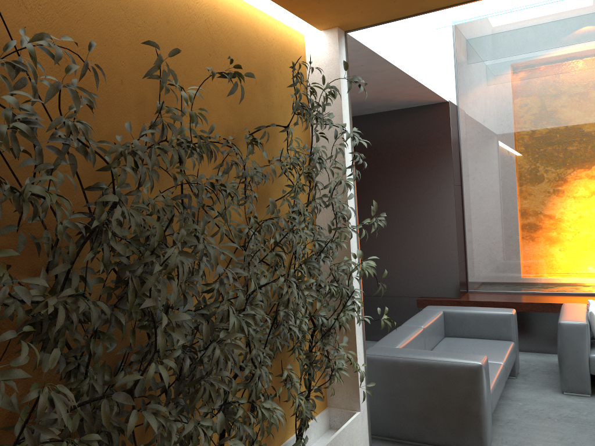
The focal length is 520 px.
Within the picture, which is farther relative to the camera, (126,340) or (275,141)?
(275,141)

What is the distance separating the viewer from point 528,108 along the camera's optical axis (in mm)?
6233

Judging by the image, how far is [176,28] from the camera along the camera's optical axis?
2426 millimetres

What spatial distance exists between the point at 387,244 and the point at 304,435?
3.75 m

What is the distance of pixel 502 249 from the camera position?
646 cm

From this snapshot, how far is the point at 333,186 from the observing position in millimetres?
3514

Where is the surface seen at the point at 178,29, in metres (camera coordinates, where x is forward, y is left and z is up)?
(2.44, 0.56, 0.92)

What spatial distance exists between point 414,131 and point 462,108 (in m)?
0.75

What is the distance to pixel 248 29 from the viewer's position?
2.96 metres

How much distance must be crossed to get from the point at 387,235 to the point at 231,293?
489 cm

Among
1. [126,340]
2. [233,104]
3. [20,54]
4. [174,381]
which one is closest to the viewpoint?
[20,54]

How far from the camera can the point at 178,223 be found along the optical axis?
2.38 metres

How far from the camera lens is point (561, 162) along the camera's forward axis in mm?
6092

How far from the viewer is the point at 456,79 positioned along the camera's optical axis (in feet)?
21.7

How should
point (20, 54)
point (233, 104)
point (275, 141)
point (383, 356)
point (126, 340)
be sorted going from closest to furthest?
point (20, 54) → point (126, 340) → point (233, 104) → point (275, 141) → point (383, 356)

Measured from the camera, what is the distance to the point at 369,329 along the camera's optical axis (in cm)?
688

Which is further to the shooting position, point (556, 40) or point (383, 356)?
point (556, 40)

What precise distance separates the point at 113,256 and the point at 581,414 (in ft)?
13.3

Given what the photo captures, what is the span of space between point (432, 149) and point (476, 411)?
11.7ft

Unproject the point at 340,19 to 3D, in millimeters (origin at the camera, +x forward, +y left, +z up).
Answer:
(3314, -278, 1310)

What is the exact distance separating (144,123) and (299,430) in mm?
1997

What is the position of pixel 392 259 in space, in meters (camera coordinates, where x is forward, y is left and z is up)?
(6.66, -1.23, -0.48)

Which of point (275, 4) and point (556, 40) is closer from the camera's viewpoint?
point (556, 40)
